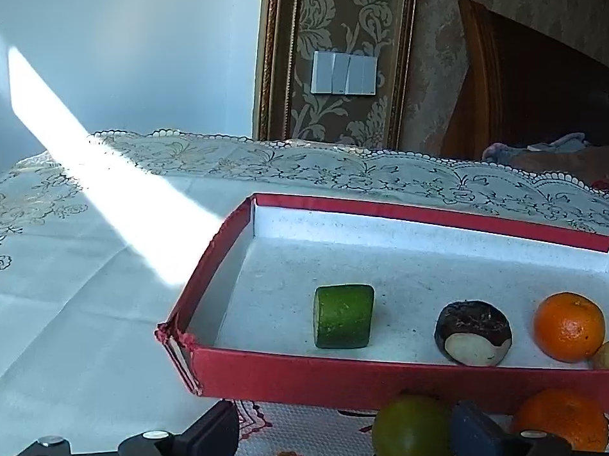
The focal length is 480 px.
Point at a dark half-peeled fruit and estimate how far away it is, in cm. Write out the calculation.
Position in the image: (473, 332)
Endpoints: (434, 333), (511, 333)
Size in the image = 511 - 434 = 77 px
True size ≈ 4.1 cm
Depth = focal length × true size / size in the image = 480 × 4.1 / 77 = 25.6 cm
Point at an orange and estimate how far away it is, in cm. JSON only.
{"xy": [569, 321], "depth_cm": 24.3}
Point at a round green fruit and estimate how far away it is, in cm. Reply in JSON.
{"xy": [413, 424], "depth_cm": 17.2}
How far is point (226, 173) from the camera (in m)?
0.515
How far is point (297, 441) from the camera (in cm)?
19.1
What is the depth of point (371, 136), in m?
1.074
